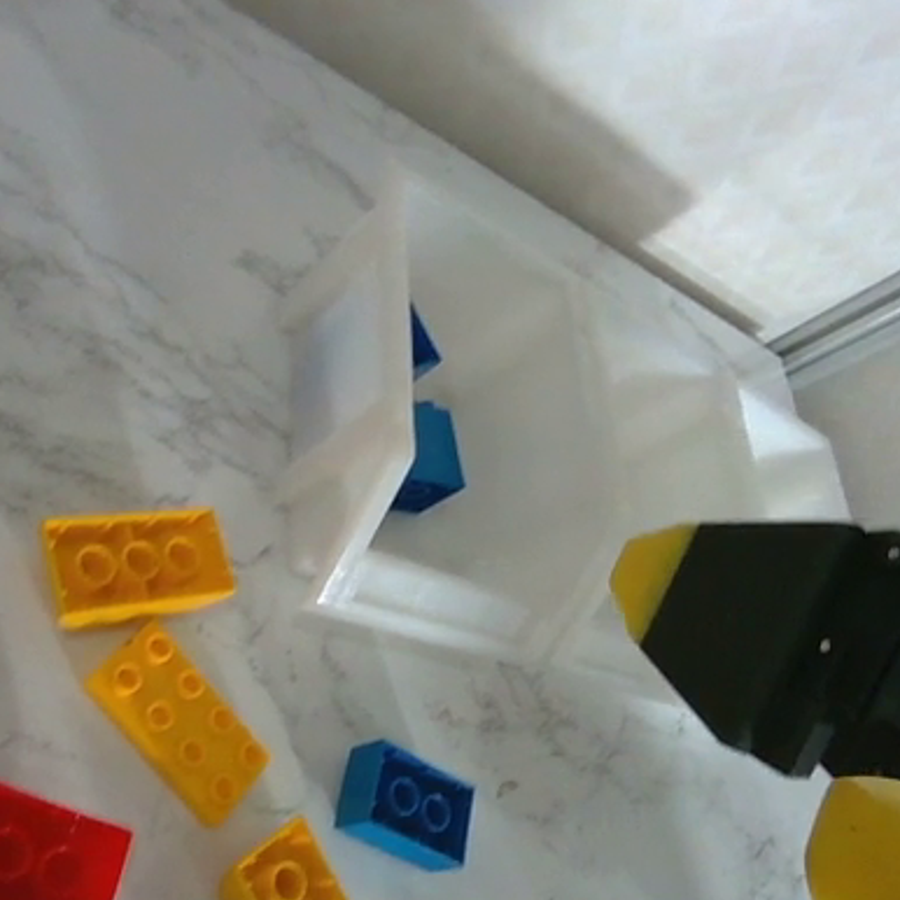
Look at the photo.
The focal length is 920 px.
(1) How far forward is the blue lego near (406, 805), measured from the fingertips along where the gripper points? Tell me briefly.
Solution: Still 0.173 m.
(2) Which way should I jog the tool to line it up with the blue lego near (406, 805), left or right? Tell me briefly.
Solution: From what I can see, right.
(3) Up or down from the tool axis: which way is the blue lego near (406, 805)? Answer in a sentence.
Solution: Go down.
